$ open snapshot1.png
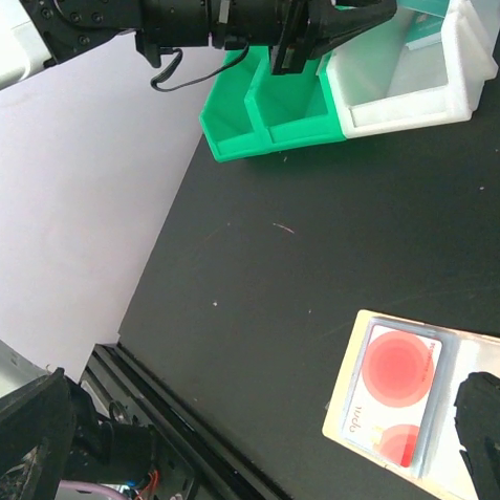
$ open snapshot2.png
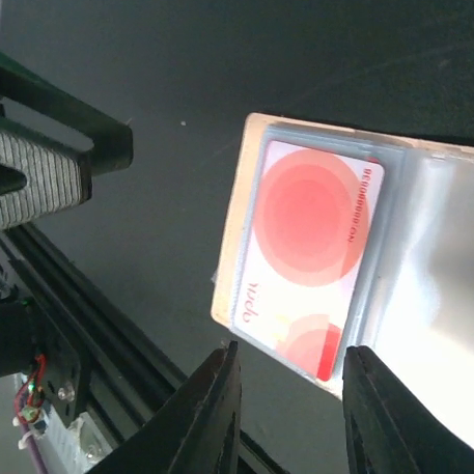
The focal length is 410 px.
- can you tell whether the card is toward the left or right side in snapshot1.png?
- Right
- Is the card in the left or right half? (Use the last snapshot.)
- Right
